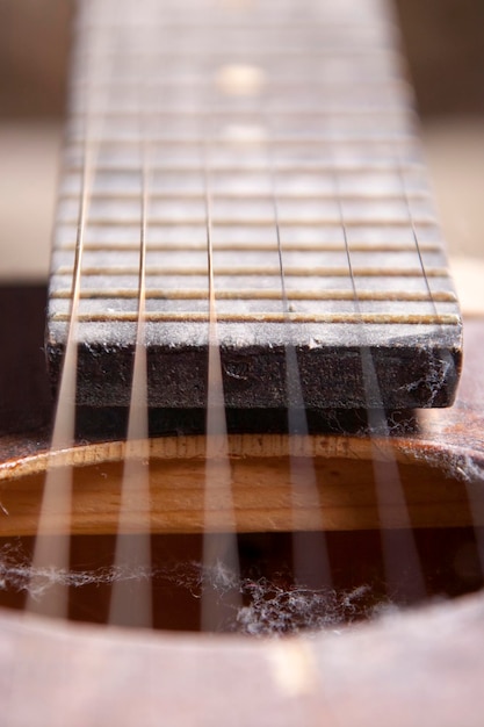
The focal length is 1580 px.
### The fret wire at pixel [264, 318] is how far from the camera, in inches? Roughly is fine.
9

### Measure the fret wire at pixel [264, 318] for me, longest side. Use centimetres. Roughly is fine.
6

